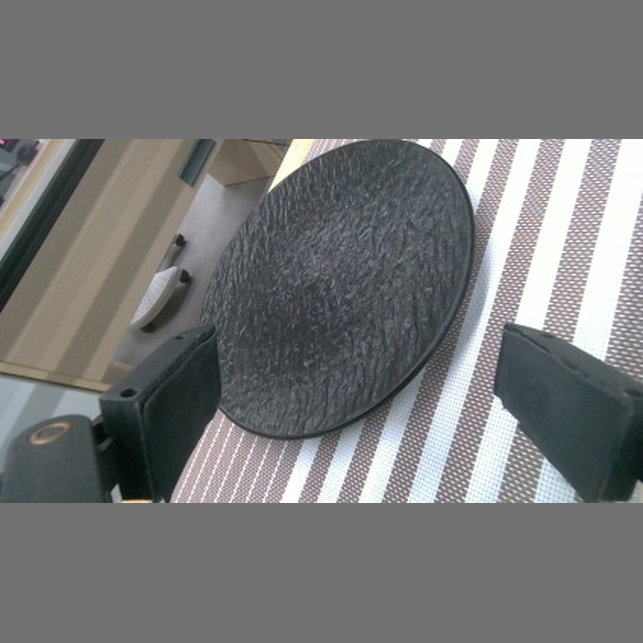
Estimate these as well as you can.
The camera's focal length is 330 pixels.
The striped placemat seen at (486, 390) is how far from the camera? It's 14.7 cm away.
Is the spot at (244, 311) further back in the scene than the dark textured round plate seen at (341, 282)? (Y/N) Y.
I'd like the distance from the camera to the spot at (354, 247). The spot at (354, 247) sits about 21.8 cm away.
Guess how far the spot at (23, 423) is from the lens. 95.2 cm from the camera.
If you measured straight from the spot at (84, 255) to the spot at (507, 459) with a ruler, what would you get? roughly 123.9 cm
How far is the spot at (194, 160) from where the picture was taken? Maybe 123.5 cm.
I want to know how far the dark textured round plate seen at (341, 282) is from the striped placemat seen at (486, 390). I get 10.5 cm.
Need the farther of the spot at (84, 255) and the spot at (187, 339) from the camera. That would be the spot at (84, 255).
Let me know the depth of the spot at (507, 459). It's 13.2 cm away.
